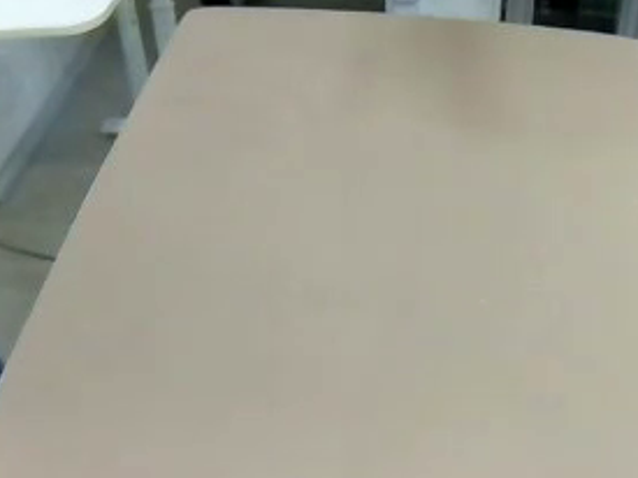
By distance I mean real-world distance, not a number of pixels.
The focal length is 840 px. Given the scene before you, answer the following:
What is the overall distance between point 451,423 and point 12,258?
1.748m

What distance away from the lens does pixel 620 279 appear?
70.5 cm

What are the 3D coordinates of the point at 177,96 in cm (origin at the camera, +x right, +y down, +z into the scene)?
(-15.7, -16.2, 92.9)

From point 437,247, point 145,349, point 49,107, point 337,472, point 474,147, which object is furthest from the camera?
point 49,107

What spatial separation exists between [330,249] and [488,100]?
28.6cm

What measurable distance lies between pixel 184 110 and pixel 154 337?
32.1 cm

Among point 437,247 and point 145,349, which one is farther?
point 437,247

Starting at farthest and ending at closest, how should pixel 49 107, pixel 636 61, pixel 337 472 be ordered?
pixel 49 107, pixel 636 61, pixel 337 472

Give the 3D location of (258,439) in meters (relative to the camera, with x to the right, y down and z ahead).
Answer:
(-0.044, 0.146, 0.601)

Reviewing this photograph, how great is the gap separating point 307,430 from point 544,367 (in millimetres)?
193

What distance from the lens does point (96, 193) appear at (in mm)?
812

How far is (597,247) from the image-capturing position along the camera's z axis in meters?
0.733

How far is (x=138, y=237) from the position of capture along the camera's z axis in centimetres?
76.4

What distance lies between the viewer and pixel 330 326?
678 millimetres

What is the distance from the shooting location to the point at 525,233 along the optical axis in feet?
2.459

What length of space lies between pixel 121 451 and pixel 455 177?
0.411 meters

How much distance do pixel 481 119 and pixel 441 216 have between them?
16.2cm

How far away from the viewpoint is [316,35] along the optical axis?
3.325 feet

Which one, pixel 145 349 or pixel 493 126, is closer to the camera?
pixel 145 349

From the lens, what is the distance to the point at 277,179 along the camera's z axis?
81.3 cm

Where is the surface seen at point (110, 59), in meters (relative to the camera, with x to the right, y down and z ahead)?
(-0.704, -0.627, 2.783)

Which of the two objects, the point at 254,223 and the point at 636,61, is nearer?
the point at 254,223

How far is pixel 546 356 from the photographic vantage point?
64.6 cm
